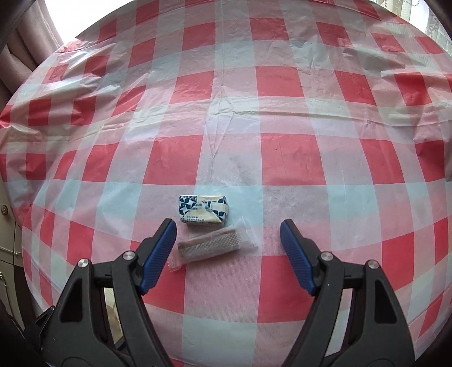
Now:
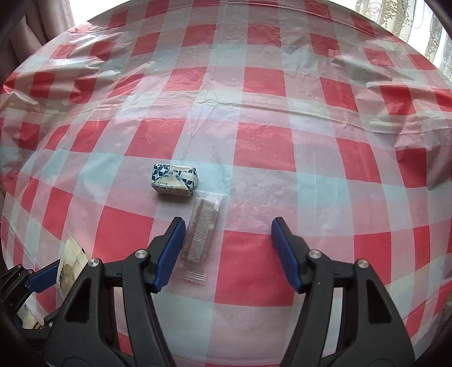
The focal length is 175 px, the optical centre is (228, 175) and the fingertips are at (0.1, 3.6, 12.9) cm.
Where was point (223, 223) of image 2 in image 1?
[259, 248]
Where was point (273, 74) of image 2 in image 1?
[287, 73]
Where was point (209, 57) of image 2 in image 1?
[215, 60]
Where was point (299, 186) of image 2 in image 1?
[330, 200]
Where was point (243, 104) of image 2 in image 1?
[261, 110]
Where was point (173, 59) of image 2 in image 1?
[175, 65]
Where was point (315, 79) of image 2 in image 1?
[330, 74]
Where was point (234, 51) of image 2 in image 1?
[240, 50]
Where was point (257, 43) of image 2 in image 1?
[263, 39]
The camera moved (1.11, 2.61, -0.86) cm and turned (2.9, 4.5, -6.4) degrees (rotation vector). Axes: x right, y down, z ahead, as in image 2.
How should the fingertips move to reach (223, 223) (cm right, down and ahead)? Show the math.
Match in image 1: (259, 248)
Lens distortion: too large to triangulate
Depth by eye ~ 12.4 cm
Right of the camera = (x - centre x) * depth / focal length = (223 - 228) * 12.4 / 175 = -0.4 cm
Down from the camera = (y - centre y) * depth / focal length = (223 - 175) * 12.4 / 175 = 3.4 cm
From the fingertips = (right, down, depth) - fingertips = (-0.4, 3.4, 12.4) - (0.1, 3.6, 12.9) = (-0.5, -0.2, -0.5) cm
Would the fingertips close on that exact spot? yes
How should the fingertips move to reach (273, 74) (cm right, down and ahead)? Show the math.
Match in image 1: (287, 73)
Lens distortion: large, but it mostly cancels out here
Corrected for the turn = (287, 73) rotated by (-2.9, -4.5, 6.4) degrees = (281, 93)
Disparity in y = 93 - 74 = 19 px
Pixels from centre = 93 - 175 = -82 px
Depth = (focal length * move down - pixels from centre * move ahead) / disparity = (175 * 2.61 - (-82) * (-0.86)) / 19 = (456.75 - 70.52) / 19 = 386.23 / 19 = 20.3 cm
Right of the camera ~ 6.1 cm
Down from the camera ~ -13.7 cm
From the fingertips = (right, down, depth) - fingertips = (6.1, -13.7, 20.3) - (0.1, 3.6, 12.9) = (6.0, -17.3, 7.4) cm
Would the fingertips close on that exact spot? no
